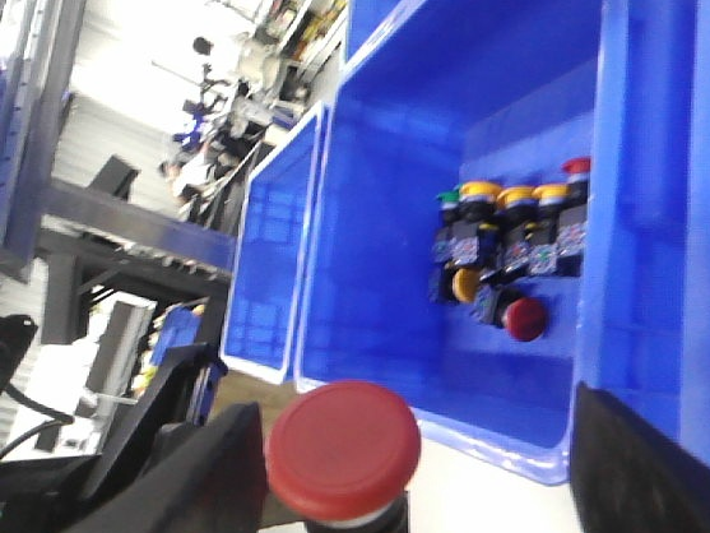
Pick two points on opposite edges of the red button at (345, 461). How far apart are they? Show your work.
Physical size ~ 3.1 cm
Edge pixels: (318, 388), (365, 513)
Apparent size = sqrt((365 - 318)**2 + (513 - 388)**2) = 134 px
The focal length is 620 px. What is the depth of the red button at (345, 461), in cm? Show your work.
Depth = focal length * physical size / apparent size = 620 * 3.1 / 134 = 14.3 cm
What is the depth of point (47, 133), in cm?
94.8
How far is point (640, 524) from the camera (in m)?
0.09
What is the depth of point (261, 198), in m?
1.06
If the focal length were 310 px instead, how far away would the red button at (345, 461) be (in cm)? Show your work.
Depth = focal length * physical size / apparent size = 310 * 3.1 / 134 = 7.2 cm
